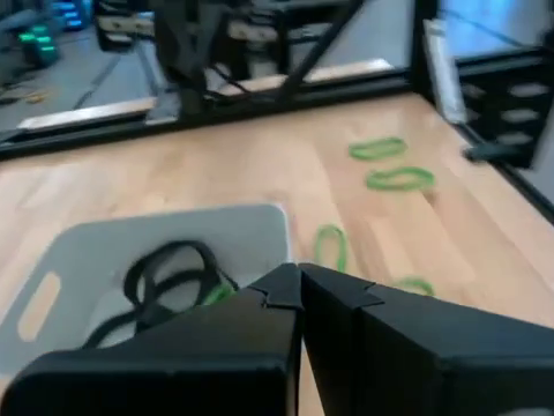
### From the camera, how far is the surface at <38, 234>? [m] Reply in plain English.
Relative to the camera, the surface at <38, 234> sits at a depth of 0.443 metres.

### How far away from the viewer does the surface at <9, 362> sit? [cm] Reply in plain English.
The range from the camera to the surface at <9, 362> is 23.0 centimetres.

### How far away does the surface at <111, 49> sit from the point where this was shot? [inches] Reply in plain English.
Measured from the camera, the surface at <111, 49> is 14.6 inches away.

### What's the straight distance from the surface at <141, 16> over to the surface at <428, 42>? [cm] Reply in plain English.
The real-world distance between the surface at <141, 16> and the surface at <428, 42> is approximately 40.1 centimetres.

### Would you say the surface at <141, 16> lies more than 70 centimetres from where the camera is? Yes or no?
no

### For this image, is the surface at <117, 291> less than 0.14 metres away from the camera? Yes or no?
no

